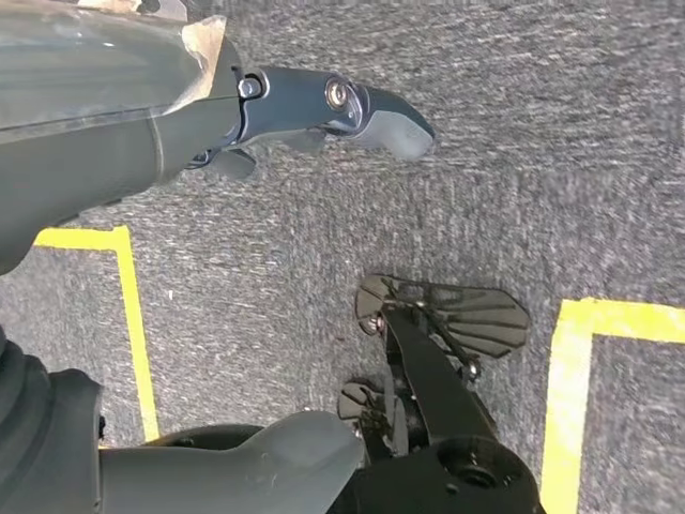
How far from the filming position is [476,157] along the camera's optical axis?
1.463ft

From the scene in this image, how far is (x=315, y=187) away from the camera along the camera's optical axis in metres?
0.51

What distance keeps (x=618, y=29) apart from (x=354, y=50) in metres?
0.22

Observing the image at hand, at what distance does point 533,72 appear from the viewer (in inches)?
16.19

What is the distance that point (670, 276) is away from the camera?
0.41 meters

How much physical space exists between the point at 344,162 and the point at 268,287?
0.18 m

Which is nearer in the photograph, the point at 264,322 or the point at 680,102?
the point at 680,102

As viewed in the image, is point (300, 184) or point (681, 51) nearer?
point (681, 51)

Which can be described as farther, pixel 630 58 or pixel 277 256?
pixel 277 256

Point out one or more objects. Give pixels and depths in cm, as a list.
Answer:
- carpet (556, 161): 42.3 cm

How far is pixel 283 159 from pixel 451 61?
7.92 inches

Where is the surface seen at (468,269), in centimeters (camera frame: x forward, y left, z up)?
(47.6, -12.5, -1.3)

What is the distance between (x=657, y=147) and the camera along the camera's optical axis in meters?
0.39

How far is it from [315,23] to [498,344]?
37.2 cm

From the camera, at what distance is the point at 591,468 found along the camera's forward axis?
0.48m

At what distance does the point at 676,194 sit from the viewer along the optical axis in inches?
15.65

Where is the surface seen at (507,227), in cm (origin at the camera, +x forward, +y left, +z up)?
(45.2, -15.6, 2.8)

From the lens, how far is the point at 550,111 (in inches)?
16.34
